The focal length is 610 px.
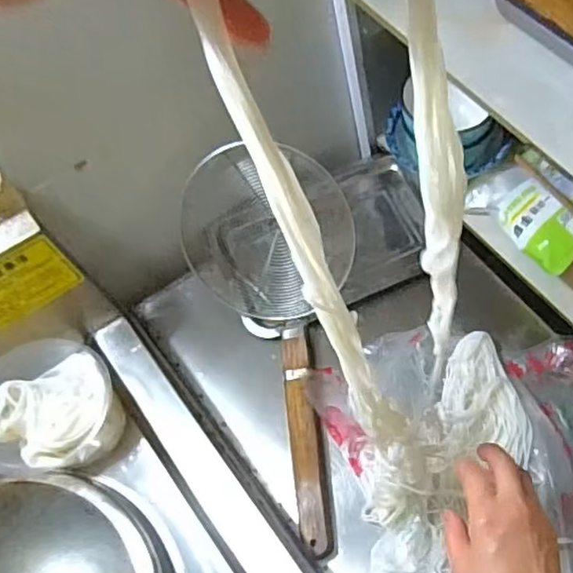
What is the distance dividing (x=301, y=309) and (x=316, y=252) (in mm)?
519

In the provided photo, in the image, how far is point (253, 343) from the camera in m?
0.820

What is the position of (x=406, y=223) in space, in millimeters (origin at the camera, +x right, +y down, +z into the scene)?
(176, -82, 858)

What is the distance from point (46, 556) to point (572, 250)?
2.121 feet

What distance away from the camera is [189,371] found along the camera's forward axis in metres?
0.805

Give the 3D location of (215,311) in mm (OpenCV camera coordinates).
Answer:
(-79, 41, 833)

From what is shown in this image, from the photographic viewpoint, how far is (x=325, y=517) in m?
0.651

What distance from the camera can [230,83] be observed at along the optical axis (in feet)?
0.719

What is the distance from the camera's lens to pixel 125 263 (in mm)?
869

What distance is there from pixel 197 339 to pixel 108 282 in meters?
0.131

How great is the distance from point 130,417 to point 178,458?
0.265 feet

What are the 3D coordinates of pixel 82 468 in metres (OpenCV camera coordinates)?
(-0.205, 0.202, 0.692)

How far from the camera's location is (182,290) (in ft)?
2.859

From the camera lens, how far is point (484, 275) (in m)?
0.796

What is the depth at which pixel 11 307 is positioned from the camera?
704mm

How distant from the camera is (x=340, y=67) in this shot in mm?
848

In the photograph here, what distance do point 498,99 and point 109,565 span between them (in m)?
0.588

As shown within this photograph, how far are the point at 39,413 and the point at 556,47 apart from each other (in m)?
0.624
